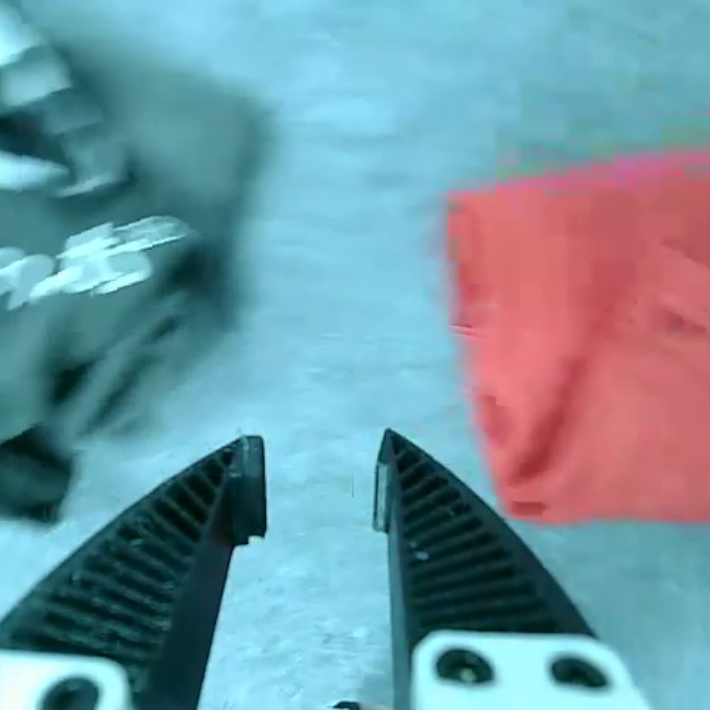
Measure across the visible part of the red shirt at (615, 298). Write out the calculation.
Actual size ≈ 12.4 cm
Endpoints: (614, 160), (618, 517)
Size in the image = √((618 − 614)² + (517 − 160)²) = 357 px
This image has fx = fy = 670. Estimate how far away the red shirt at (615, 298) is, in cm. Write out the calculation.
Depth = focal length × actual size / size in the image = 670 × 12.4 / 357 = 23.3 cm
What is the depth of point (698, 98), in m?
0.219
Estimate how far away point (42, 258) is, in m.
0.193
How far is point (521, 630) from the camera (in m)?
0.080
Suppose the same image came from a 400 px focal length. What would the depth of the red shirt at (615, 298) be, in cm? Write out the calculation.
Depth = focal length × actual size / size in the image = 400 × 12.4 / 357 = 13.9 cm
